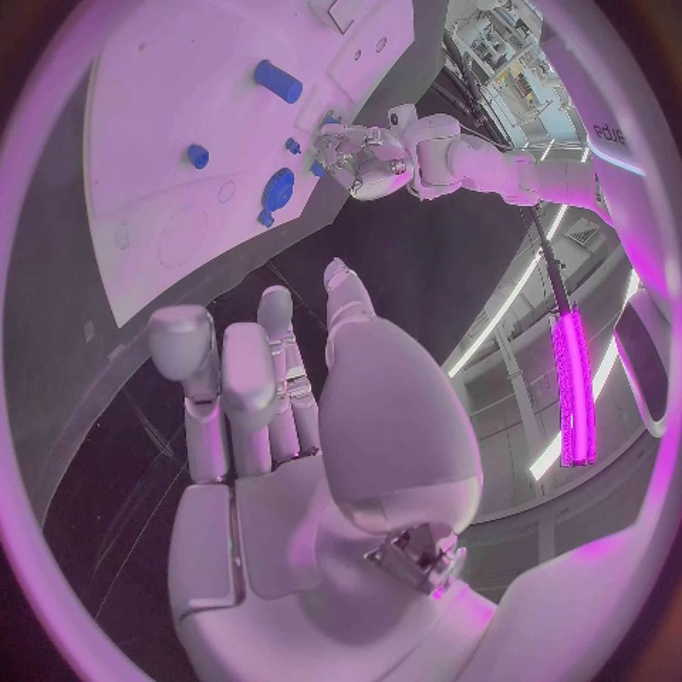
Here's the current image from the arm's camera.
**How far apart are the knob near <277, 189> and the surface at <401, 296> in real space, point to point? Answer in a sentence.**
The 3D distance between the knob near <277, 189> and the surface at <401, 296> comes to 96.2 centimetres.

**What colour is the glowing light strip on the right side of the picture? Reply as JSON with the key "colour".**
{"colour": "magenta"}

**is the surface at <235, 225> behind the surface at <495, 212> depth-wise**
No

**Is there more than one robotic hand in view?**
Yes, there are two.

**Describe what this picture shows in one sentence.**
A fisheye view from a robot's wrist shows a pale robotic hand in the foreground, with another robotic arm reaching over a light-coloured surface that holds several small parts.

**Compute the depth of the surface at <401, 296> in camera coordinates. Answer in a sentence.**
The camera is separated from the surface at <401, 296> by 107.0 centimetres.

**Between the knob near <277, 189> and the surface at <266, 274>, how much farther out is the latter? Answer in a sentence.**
With the knob near <277, 189> set to zero depth, the surface at <266, 274> sits at 58.8 centimetres.

